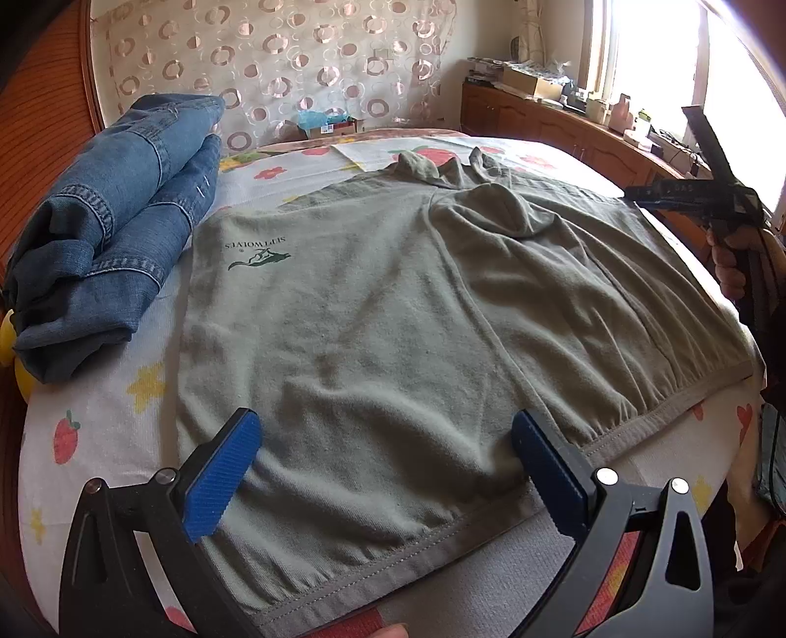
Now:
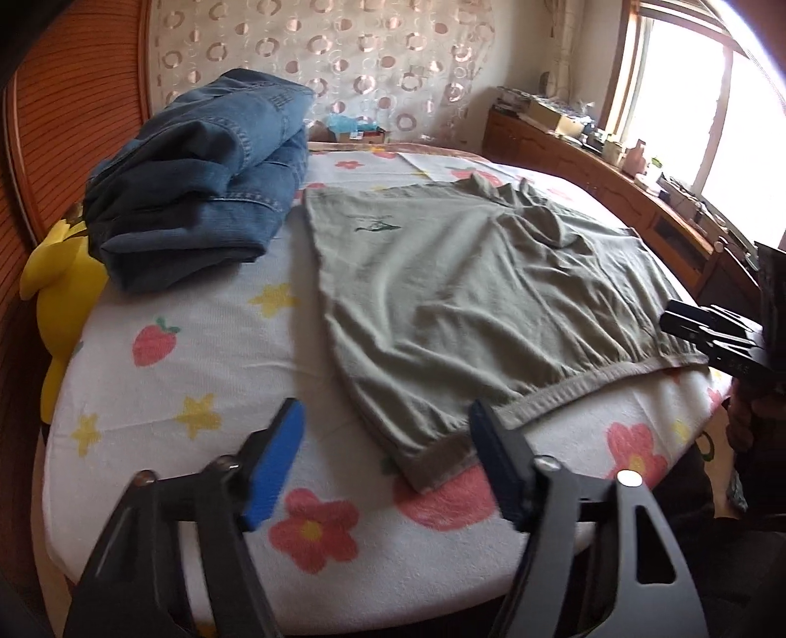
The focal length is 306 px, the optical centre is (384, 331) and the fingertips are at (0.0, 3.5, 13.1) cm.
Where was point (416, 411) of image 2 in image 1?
[254, 562]
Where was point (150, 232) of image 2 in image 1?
[40, 326]
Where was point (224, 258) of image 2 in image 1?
[100, 344]
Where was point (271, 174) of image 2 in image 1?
[147, 223]
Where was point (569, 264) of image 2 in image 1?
[546, 261]
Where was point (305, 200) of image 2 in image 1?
[194, 238]
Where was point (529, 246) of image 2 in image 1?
[481, 244]
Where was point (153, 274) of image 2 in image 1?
[56, 365]
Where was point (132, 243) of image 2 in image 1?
[28, 341]
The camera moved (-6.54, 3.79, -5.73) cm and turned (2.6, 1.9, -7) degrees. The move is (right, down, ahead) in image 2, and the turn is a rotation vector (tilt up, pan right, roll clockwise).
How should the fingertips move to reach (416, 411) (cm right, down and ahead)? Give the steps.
In image 1: (254, 562)
Lens distortion: too large to triangulate
Depth ~ 12.4 cm
Right of the camera = (x - centre x) * depth / focal length = (416 - 384) * 12.4 / 306 = 1.3 cm
Down from the camera = (y - centre y) * depth / focal length = (411 - 331) * 12.4 / 306 = 3.2 cm
From the fingertips = (right, down, depth) - fingertips = (1.3, 3.2, 12.4) - (0.0, 3.5, 13.1) = (1.3, -0.3, -0.7) cm
Between the fingers? yes
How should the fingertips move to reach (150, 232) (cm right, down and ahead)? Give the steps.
In image 1: (40, 326)
Lens distortion: too large to triangulate
Depth ~ 14.3 cm
Right of the camera ~ -14.8 cm
Down from the camera ~ -6.3 cm
From the fingertips = (right, down, depth) - fingertips = (-14.8, -6.3, 14.3) - (0.0, 3.5, 13.1) = (-14.8, -9.8, 1.2) cm
Between the fingers? no
